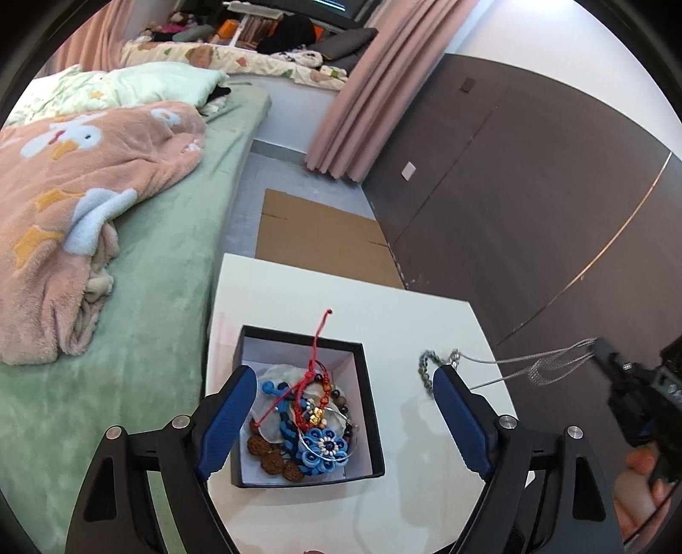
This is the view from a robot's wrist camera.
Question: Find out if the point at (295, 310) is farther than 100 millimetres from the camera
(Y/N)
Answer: Y

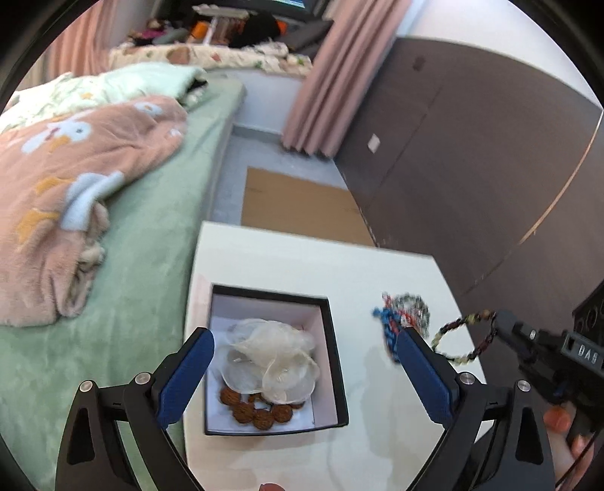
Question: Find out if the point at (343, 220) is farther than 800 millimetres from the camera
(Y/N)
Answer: Y

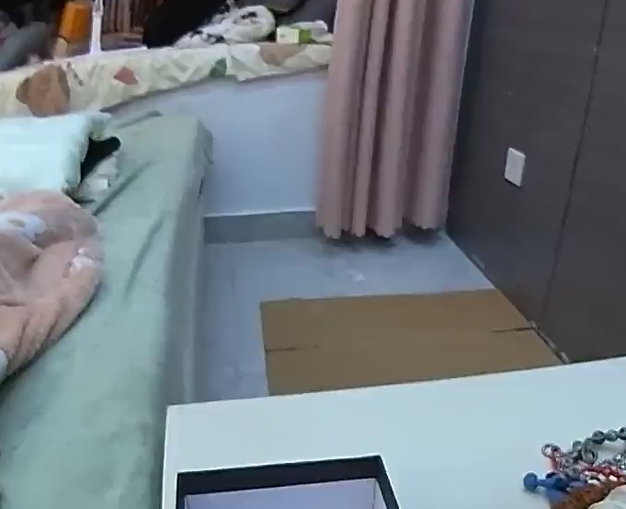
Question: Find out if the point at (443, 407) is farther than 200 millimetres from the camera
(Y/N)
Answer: Y

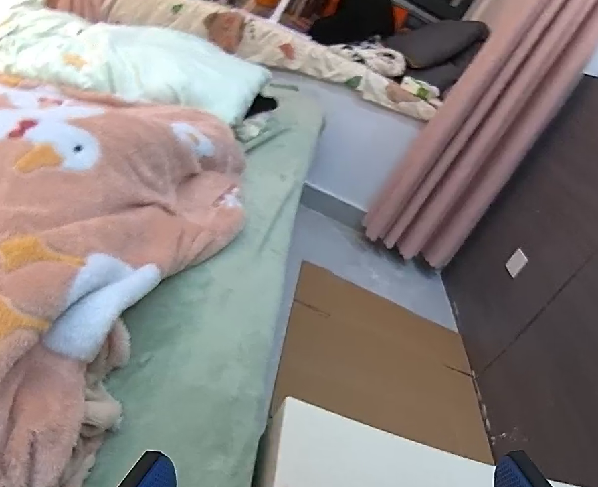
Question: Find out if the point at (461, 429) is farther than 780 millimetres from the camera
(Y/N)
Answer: Y

